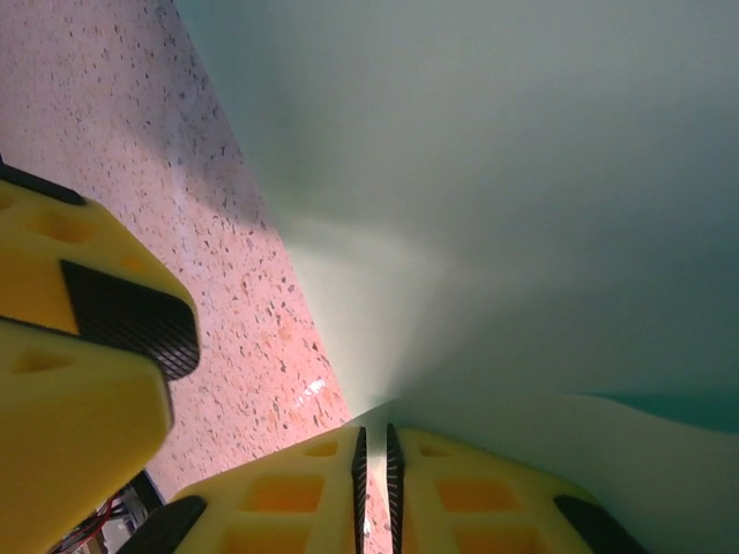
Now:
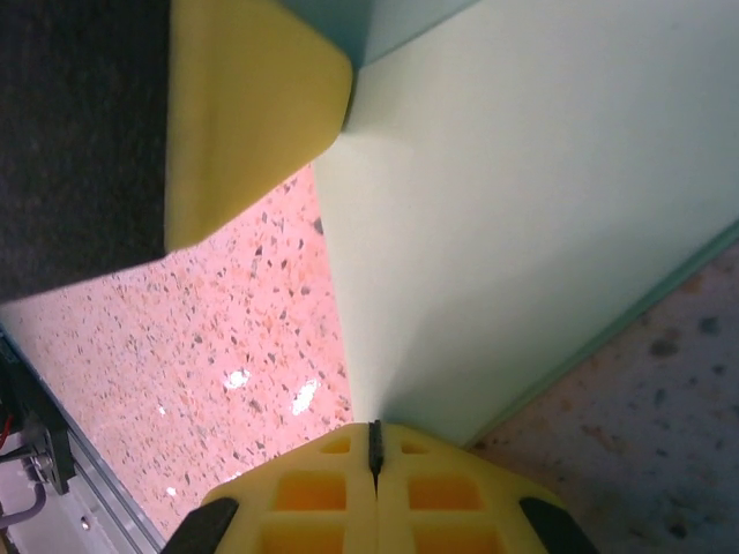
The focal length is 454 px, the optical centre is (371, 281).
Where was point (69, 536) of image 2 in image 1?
out of view
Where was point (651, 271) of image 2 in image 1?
out of view
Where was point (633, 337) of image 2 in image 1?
out of view
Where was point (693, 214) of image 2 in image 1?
out of view
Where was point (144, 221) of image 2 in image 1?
out of view
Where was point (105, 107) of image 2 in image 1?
out of view
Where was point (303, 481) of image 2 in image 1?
moved
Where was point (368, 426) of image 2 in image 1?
on the gripper
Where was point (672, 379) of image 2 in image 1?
out of view
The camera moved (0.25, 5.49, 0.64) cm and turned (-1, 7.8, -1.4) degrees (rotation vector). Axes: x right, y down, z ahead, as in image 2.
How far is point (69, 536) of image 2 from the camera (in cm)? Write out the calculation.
Same point in image 1: out of view, so can't triangulate
Estimated depth: about 36.7 cm
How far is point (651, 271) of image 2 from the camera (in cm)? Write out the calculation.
Same point in image 1: out of view, so can't triangulate
Estimated depth: about 5.7 cm
